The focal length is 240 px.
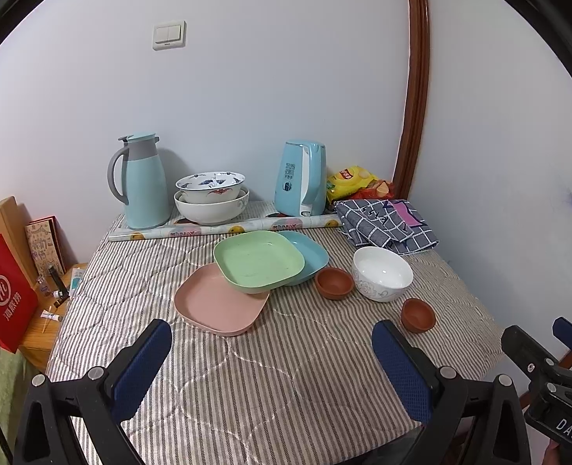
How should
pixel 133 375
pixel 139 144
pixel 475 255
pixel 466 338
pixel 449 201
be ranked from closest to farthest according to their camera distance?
pixel 133 375 < pixel 466 338 < pixel 139 144 < pixel 475 255 < pixel 449 201

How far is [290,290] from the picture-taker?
426 millimetres

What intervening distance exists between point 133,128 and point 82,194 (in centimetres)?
27.7

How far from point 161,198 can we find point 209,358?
434mm

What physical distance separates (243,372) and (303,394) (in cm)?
8.7

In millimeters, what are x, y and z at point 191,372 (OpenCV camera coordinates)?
(-126, 185, 264)

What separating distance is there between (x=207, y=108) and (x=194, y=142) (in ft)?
0.351

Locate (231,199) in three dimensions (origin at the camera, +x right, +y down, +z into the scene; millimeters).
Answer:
(-133, -82, 580)

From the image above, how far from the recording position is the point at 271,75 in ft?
1.913

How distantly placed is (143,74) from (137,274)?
0.538 m

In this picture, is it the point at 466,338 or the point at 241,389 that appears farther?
the point at 466,338

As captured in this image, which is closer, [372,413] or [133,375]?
[133,375]

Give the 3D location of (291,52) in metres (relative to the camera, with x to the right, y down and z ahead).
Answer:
(0.023, -0.527, 0.559)

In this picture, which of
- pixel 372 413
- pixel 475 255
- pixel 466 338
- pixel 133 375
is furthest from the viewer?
pixel 475 255

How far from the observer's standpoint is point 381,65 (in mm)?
631

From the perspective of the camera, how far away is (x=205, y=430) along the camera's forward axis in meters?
0.198

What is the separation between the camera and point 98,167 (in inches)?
21.39

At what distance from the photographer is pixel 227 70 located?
1.779 ft

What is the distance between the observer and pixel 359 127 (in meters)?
0.732

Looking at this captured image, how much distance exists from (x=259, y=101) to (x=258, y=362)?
641mm

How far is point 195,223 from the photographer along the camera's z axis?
0.573 meters

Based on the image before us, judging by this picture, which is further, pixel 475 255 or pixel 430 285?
pixel 475 255

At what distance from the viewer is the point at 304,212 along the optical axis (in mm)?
633
